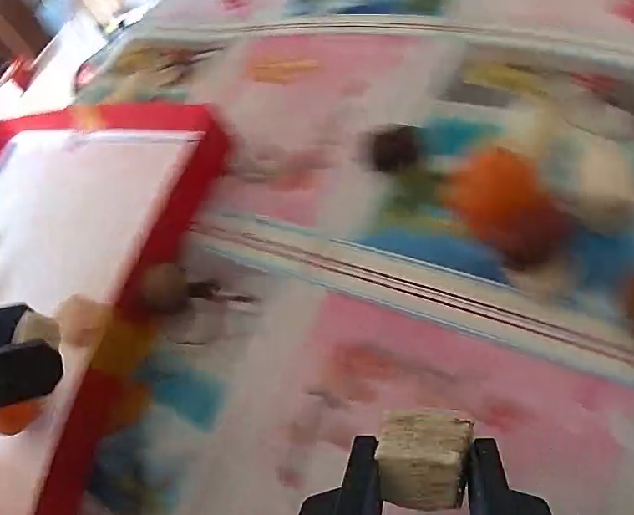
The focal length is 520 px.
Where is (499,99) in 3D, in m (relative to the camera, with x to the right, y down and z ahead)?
(0.080, -0.074, 0.218)

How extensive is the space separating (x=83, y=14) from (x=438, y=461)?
255.0cm

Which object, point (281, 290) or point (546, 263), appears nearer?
point (546, 263)

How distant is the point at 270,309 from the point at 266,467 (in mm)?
64

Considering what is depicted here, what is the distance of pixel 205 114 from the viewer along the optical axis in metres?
0.250

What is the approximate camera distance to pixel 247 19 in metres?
0.347

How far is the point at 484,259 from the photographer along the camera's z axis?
0.597 feet

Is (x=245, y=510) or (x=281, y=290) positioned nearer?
(x=245, y=510)

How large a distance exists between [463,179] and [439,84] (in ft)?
0.289

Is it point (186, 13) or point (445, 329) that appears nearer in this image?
point (445, 329)

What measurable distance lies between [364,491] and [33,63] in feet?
12.610

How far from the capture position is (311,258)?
214 millimetres

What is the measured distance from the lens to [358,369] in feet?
0.592

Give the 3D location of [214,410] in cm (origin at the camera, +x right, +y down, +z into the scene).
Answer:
(-4.3, 5.9, 19.7)

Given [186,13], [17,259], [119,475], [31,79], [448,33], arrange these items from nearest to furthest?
[119,475], [448,33], [17,259], [186,13], [31,79]

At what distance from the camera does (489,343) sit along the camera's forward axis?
0.543ft

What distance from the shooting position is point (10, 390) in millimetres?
138

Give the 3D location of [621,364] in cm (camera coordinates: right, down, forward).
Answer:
(9.7, 3.4, 14.2)

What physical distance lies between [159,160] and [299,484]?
0.200 meters

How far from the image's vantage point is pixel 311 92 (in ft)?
0.889

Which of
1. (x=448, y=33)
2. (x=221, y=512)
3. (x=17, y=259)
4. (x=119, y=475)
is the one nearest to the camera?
(x=221, y=512)

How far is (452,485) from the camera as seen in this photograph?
10.4cm

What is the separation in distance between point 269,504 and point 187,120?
0.190 metres
